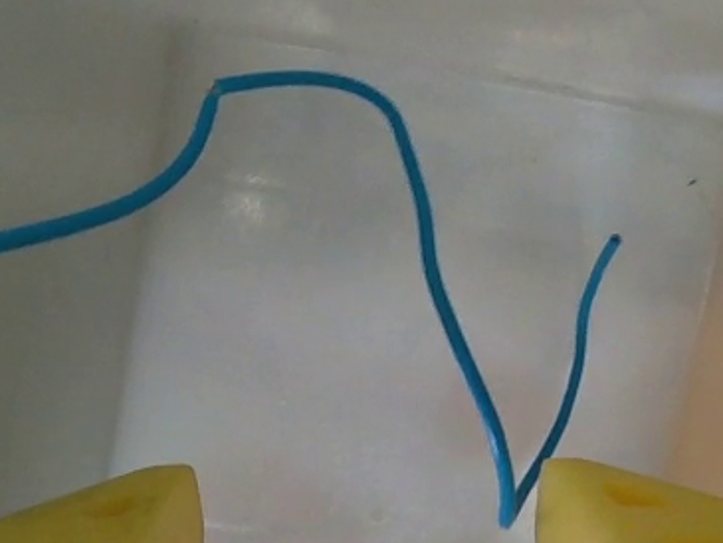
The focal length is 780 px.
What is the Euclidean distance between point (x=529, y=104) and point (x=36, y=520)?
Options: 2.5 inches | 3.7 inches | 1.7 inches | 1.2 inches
3.7 inches
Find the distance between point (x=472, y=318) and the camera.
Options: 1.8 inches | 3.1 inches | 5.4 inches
5.4 inches
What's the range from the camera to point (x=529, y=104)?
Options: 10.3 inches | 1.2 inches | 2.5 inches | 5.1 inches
5.1 inches
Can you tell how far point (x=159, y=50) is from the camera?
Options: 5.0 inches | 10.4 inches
5.0 inches
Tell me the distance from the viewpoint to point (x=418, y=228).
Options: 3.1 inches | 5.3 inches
5.3 inches
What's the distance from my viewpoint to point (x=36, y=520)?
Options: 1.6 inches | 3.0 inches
3.0 inches
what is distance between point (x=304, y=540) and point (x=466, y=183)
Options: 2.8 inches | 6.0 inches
2.8 inches
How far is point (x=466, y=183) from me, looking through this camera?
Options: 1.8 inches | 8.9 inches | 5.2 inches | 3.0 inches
5.2 inches
